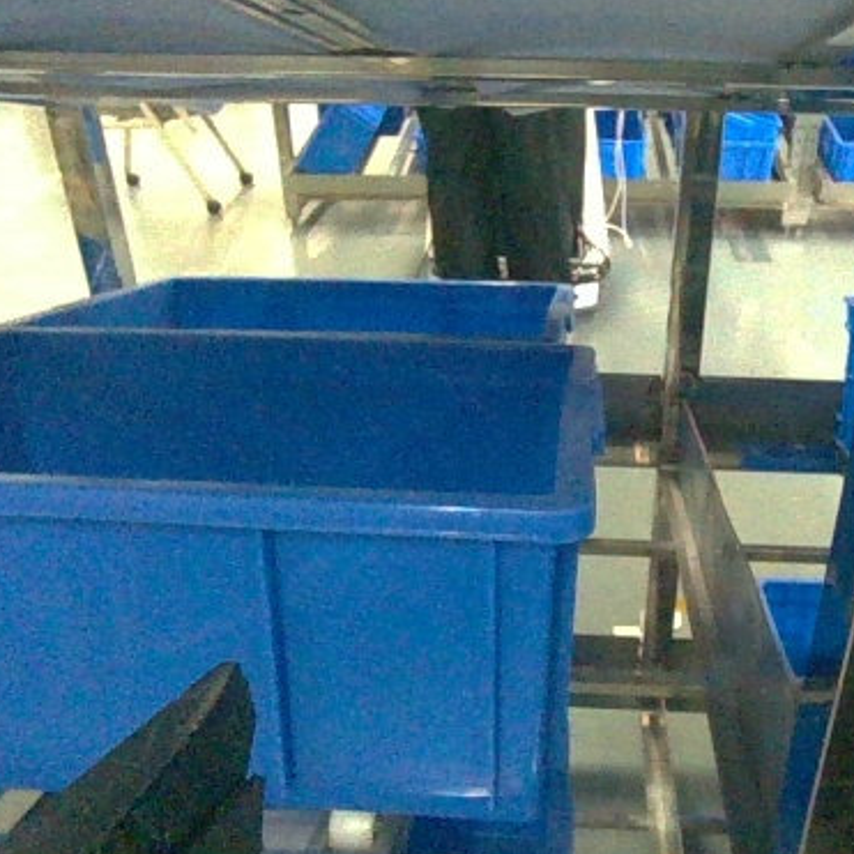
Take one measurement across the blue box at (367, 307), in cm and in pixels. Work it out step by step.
Physical size ≈ 47.8 cm
Edges: (86, 300), (572, 313)
Size in the image = √((572 − 86)² + (313 − 300)²) = 486 px
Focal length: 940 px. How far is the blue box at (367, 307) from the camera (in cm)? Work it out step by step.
Depth = focal length × physical size / size in the image = 940 × 47.8 / 486 = 92.5 cm
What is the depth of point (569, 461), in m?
0.44
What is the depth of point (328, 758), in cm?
44.2
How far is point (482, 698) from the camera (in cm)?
42.2
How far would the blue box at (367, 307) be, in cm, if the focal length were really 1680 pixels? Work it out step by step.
Depth = focal length × physical size / size in the image = 1680 × 47.8 / 486 = 165.2 cm
